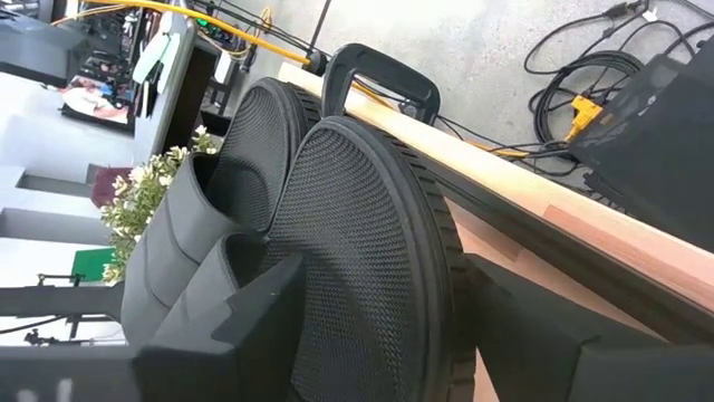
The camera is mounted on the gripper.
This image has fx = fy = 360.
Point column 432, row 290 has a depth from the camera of 9.4 cm.
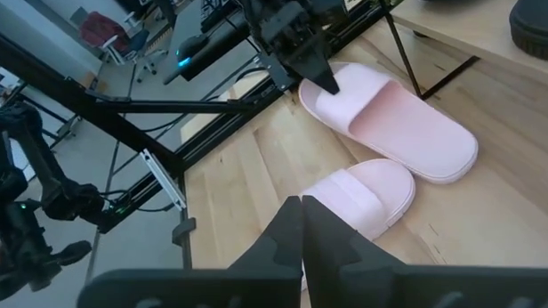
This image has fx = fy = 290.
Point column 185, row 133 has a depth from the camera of 77.0 cm.
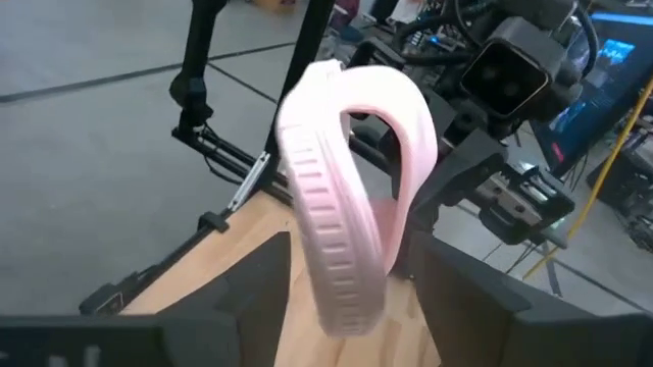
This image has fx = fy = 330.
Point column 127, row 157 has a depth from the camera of 197.3 cm.
